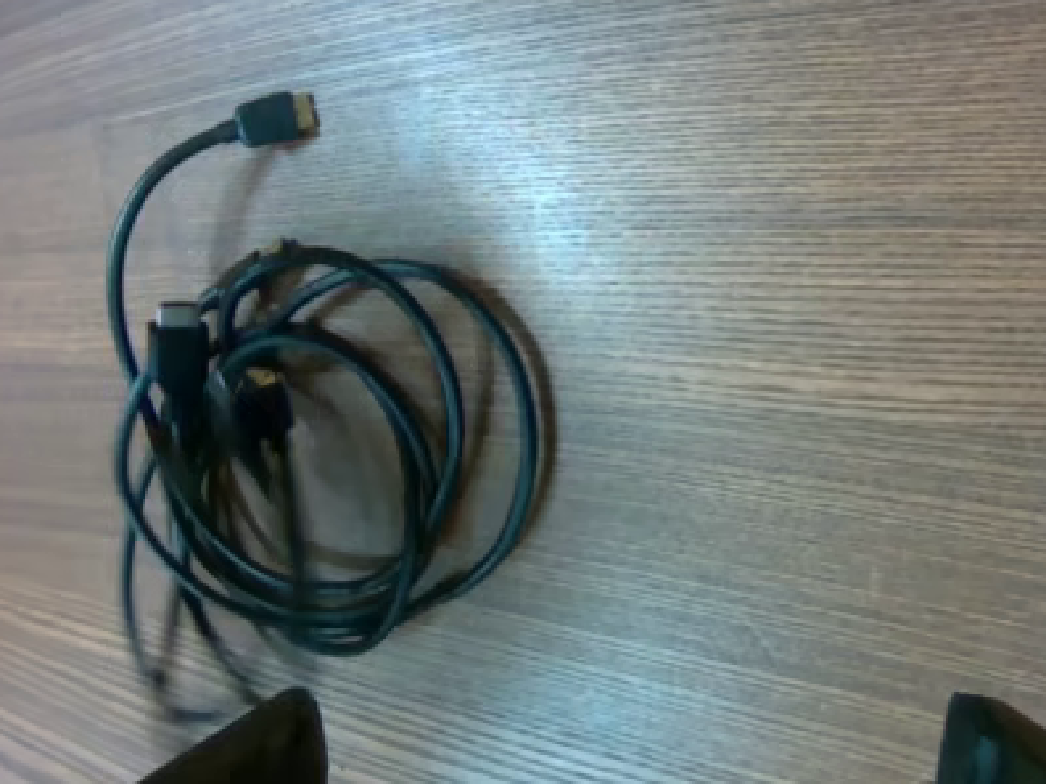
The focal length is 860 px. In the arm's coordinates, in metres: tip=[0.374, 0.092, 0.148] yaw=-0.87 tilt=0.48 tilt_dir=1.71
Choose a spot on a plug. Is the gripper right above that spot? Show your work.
Plug: at (278, 117)
Spot straight below the gripper: (877, 454)
Error right in the image ~ -0.215 m
Error up in the image ~ 0.104 m
Image right, in the arm's axes = (cos(yaw), sin(yaw)) = (cos(-0.87), sin(-0.87)) = (0.645, -0.764)
Image up, in the arm's axes = (-sin(yaw), cos(yaw)) = (0.764, 0.645)
Move = error right * image right + error up * image up = -0.215 * (0.645, -0.764) + 0.104 * (0.764, 0.645) = (-0.059, 0.231) m
Goal = tip + move = (0.374, 0.092) + (-0.059, 0.231) = (0.315, 0.323) m
Distance to move = sqrt((-0.059)**2 + 0.231**2) = 0.238 m
Lined up (within 0.02 m)? 0.238 >= 0.02, so no
